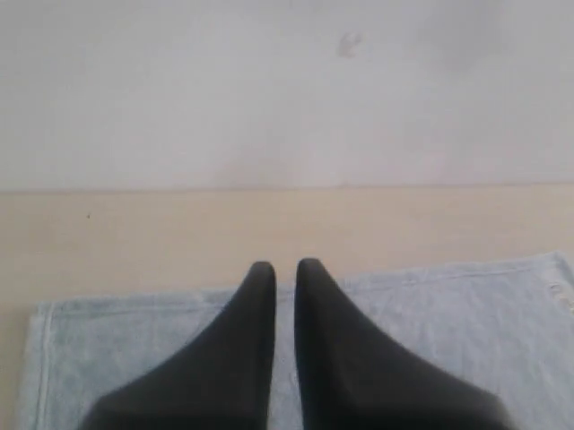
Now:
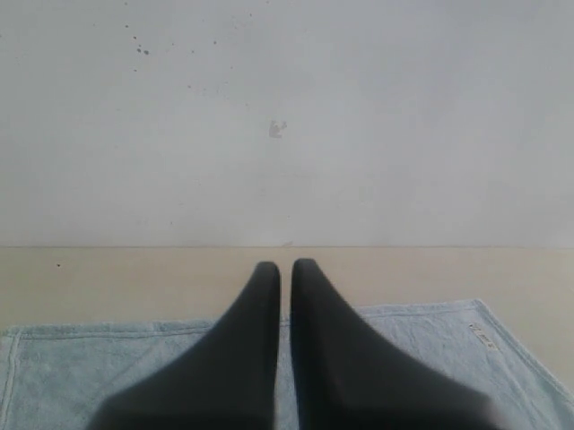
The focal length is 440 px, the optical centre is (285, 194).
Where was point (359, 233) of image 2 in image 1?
[422, 174]
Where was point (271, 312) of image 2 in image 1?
on the gripper
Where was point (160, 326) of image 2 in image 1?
[210, 296]
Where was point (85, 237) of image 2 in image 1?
[112, 184]
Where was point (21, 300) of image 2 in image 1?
[47, 266]
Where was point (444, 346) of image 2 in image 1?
[526, 314]
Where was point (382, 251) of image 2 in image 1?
[446, 193]
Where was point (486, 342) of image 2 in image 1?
[569, 308]
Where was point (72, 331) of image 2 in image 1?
[109, 304]
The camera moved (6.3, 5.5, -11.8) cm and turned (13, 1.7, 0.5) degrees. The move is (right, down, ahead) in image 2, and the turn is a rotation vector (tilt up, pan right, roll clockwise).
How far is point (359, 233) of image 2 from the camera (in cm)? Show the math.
Match in image 1: (422, 174)
Lens distortion: small
Without the rotation = (422, 174) rotated by (-13, -1.7, -0.5) degrees = (410, 273)
Disparity in x = 410 - 359 = 51 px
Pixels from centre = 410 - 285 = 125 px
Depth = (focal length × move right - pixels from centre × move ahead) / disparity = (440 × 6.3 - 125 × (-11.8)) / 51 = (2772 - (-1475)) / 51 = 4247 / 51 = 83.3 cm
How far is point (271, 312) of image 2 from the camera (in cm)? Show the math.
Match in image 1: it moves with the camera, so can't triangulate
Depth ≈ 8.8 cm
